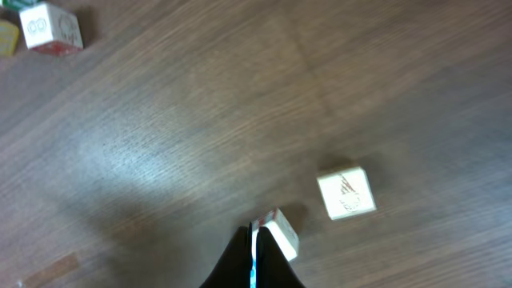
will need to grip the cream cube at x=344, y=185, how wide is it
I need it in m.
Approx. 0.030 metres.
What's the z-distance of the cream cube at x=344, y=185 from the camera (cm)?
Approx. 17.4 centimetres.
